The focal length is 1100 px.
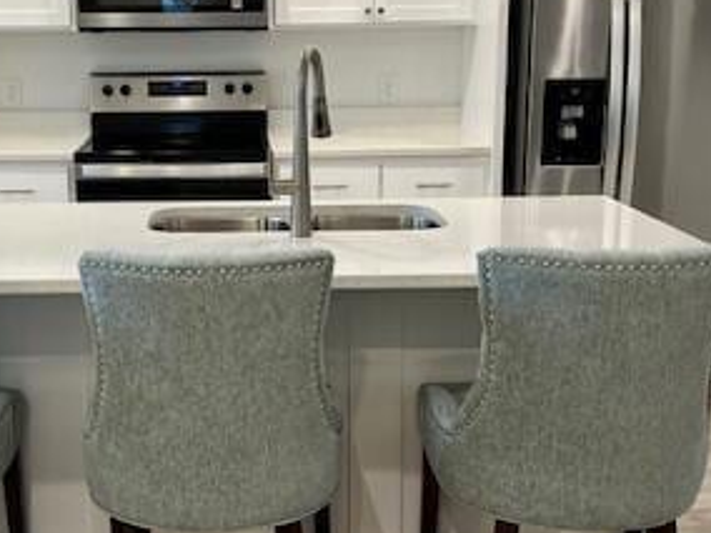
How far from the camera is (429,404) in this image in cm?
232

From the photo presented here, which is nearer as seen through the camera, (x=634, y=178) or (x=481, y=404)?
(x=481, y=404)

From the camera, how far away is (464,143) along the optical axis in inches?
171

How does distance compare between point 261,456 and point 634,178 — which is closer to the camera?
point 261,456

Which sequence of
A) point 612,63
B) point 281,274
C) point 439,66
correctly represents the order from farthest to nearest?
1. point 439,66
2. point 612,63
3. point 281,274

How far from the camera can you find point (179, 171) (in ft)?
13.4

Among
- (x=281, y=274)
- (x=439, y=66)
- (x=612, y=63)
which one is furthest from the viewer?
(x=439, y=66)

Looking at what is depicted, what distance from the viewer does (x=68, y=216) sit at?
8.75 ft

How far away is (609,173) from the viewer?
4082 mm

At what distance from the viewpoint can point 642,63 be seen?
4019mm

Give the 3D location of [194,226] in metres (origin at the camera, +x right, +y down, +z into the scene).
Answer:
(-0.39, -0.10, 2.66)

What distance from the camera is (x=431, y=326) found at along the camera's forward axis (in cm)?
249

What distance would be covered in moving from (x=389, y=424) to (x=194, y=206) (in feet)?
2.39

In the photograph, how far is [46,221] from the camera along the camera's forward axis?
2.59 meters

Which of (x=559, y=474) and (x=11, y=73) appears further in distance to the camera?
(x=11, y=73)

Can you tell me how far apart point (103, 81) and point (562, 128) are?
1.83m

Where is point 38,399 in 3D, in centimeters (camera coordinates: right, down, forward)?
(-71, 30, 242)

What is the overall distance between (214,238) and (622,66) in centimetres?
204

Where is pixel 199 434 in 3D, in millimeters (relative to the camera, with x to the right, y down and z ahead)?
(-279, 297, 1948)

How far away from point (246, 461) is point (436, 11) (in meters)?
2.85

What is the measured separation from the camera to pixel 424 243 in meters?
2.41

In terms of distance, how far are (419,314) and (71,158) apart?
6.86ft

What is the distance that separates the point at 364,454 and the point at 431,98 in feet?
8.39
